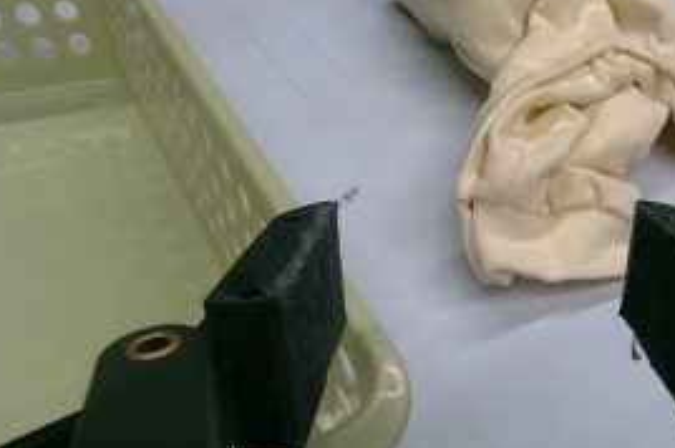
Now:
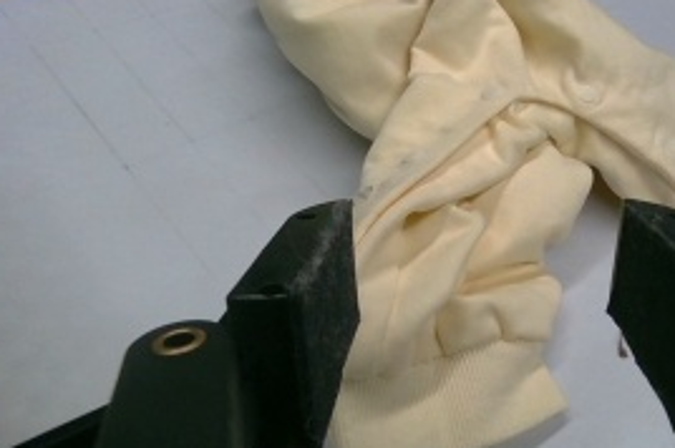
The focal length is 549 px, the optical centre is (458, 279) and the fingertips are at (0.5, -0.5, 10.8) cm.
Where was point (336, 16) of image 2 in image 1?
out of view
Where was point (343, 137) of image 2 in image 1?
[466, 87]
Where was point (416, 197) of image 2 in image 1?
[540, 91]
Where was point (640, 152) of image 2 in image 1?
out of view
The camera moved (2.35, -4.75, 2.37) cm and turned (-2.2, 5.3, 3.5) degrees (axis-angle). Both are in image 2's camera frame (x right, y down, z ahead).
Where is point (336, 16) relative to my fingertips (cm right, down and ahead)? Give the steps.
Match in image 1: out of view, so can't triangulate
Depth ≈ 25.7 cm
Right of the camera ≈ -5.8 cm
Down from the camera ≈ -12.5 cm
Offset = (right, down, depth) - fingertips = (-5.8, -12.5, 25.7) - (0.5, -0.5, 10.8) = (-6.3, -12.0, 14.9) cm
Between the fingers? no
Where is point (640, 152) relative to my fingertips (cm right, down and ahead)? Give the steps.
Match in image 1: out of view, so can't triangulate
Depth ≈ 27.0 cm
Right of the camera = (x - centre x) · depth / focal length = (640 - 458) · 27.0 / 549 = 9.0 cm
Down from the camera = (y - centre y) · depth / focal length = (152 - 279) · 27.0 / 549 = -6.2 cm
Offset = (right, down, depth) - fingertips = (9.0, -6.2, 27.0) - (0.5, -0.5, 10.8) = (8.5, -5.7, 16.2) cm
Between the fingers? no
